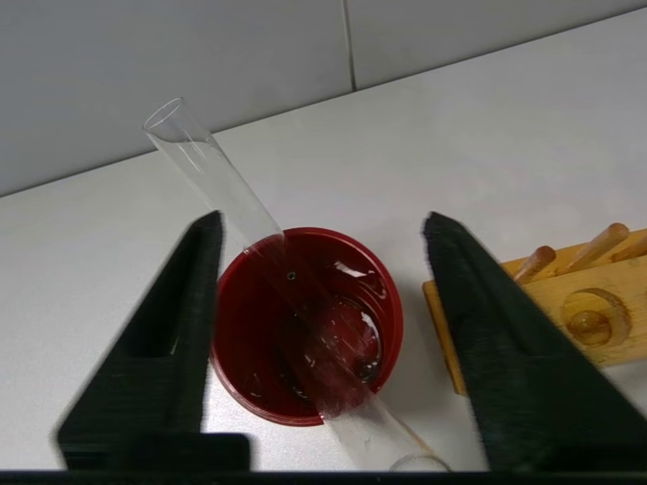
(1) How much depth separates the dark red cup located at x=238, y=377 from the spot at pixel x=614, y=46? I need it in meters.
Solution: 0.127 m
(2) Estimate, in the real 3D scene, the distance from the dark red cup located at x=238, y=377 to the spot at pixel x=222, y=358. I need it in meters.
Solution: 0.012 m
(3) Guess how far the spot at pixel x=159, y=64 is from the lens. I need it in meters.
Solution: 0.268 m
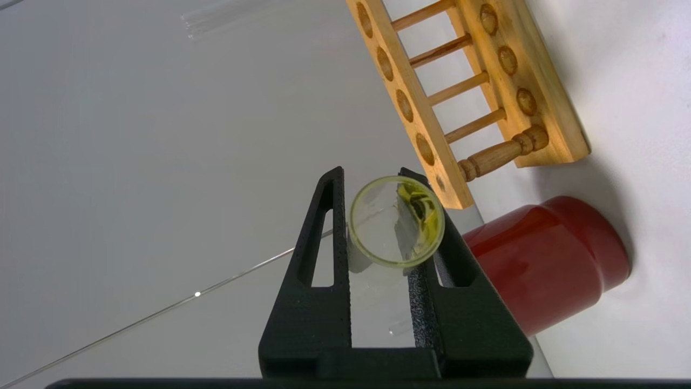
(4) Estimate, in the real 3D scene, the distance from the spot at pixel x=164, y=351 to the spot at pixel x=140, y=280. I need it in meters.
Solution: 0.093 m
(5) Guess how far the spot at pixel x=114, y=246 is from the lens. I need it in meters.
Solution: 0.408 m
